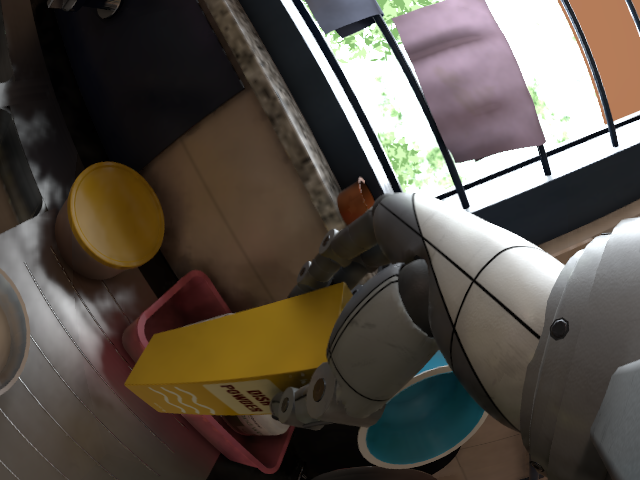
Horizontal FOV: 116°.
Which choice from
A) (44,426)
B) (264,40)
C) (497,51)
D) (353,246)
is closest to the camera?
(353,246)

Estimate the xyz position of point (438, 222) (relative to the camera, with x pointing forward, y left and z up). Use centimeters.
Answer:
(9.0, -3.6, 0.5)

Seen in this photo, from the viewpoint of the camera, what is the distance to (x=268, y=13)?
298mm

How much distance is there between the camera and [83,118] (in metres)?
0.348

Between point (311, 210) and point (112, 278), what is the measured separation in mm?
264

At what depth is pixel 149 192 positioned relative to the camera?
0.350 metres

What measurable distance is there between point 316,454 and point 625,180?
2.180 feet

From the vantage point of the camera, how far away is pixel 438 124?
31.5 cm

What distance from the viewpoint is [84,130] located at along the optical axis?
0.347 meters

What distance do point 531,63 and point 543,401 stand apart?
7.947 m

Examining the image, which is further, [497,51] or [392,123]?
[392,123]

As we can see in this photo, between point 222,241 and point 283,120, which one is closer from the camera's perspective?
point 283,120

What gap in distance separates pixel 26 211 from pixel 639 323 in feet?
1.683

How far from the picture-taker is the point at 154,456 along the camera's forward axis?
0.921 ft

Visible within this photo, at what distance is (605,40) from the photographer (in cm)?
71.3

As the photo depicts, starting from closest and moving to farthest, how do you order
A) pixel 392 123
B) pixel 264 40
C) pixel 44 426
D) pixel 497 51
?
pixel 44 426 < pixel 497 51 < pixel 264 40 < pixel 392 123

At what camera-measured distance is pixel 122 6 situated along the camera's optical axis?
0.923 feet

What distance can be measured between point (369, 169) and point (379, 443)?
0.325 metres

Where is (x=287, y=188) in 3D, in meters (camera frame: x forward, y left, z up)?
(0.340, 0.035, 0.056)

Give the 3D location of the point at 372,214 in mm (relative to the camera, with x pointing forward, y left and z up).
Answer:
(145, -24, 12)

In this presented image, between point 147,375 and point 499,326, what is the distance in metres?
0.235

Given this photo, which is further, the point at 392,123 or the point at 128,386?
the point at 392,123

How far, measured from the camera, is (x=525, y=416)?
46 millimetres
